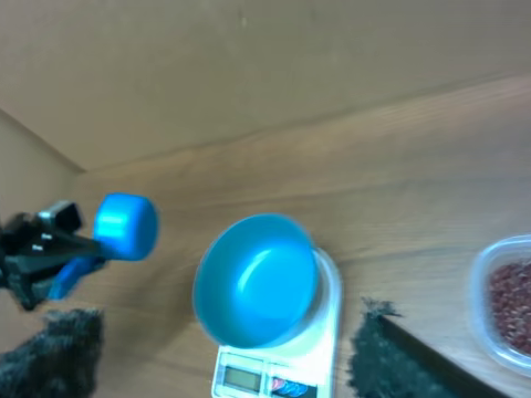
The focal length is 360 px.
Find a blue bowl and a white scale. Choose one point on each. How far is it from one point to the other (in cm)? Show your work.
Blue bowl: at (256, 281), depth: about 49.9 cm
White scale: at (285, 370), depth: about 43.4 cm
Offset in the image plane: about 9.9 cm
Depth offset = 49.9 - 43.4 = 6.5 cm
Total distance = sqrt(offset in the image plane^2 + depth offset^2) = sqrt(9.9^2 + 6.5^2) = 11.8 cm
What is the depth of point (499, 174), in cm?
43.4
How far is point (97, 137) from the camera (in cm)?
90.3
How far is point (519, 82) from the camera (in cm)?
48.0
